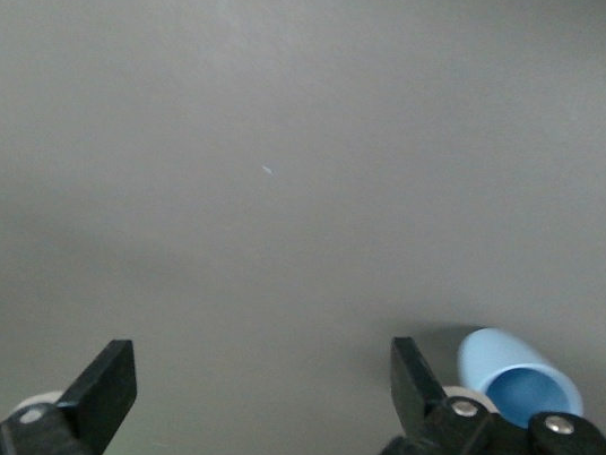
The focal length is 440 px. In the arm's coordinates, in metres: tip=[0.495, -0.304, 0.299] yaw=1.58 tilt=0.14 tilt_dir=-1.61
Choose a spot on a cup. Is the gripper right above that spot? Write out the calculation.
Cup: at (500, 366)
Where the gripper would land: (323, 236)
Offset right in the picture ~ 0.152 m
Offset up in the picture ~ -0.094 m
Picture right, in the arm's axes = (cos(yaw), sin(yaw)) = (cos(1.58), sin(1.58)) = (-0.009, 1.000)
Picture up, in the arm's axes = (-sin(yaw), cos(yaw)) = (-1.000, -0.009)
Move = offset right * picture right + offset up * picture up = 0.152 * (-0.009, 1.000) + (-0.094) * (-1.000, -0.009) = (0.093, 0.153) m
Target = tip + move = (0.495, -0.304) + (0.093, 0.153) = (0.588, -0.151) m
Length of the move = sqrt(0.093**2 + 0.153**2) = 0.179 m
Lined up (within 0.02 m)? 0.179 >= 0.02, so no
